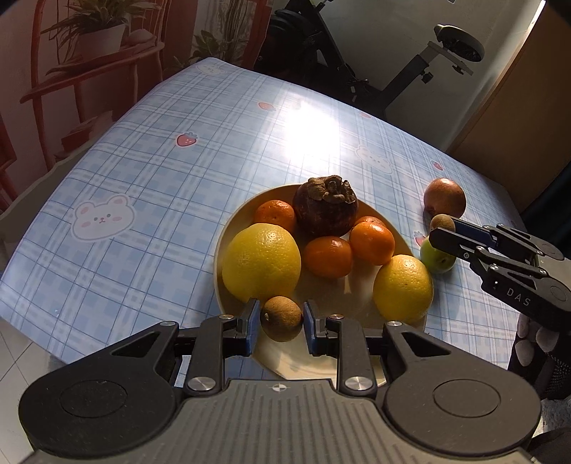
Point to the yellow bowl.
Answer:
(228,236)

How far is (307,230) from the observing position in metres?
0.230

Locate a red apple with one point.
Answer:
(445,197)

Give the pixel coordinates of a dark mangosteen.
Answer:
(325, 207)

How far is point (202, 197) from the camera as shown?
0.825 ft

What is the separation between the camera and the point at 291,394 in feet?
0.189

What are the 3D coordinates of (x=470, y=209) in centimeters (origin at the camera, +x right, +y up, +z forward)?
(35.5, 6.2, 40.2)

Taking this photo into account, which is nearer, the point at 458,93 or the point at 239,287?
the point at 239,287

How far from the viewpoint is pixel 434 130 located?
3.422ft

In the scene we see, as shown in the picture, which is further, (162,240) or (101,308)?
(162,240)

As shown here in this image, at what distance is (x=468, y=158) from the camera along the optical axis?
0.603m

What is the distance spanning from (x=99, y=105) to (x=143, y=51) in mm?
201

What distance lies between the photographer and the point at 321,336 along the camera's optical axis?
101 millimetres

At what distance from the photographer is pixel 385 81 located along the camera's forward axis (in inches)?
41.78

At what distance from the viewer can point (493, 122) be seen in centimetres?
49.3

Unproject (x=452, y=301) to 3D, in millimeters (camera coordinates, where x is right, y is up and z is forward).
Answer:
(207, -70, 267)

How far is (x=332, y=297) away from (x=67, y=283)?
22.7 cm

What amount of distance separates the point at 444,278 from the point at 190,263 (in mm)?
287

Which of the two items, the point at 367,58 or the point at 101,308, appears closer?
the point at 101,308

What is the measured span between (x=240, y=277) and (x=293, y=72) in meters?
1.171
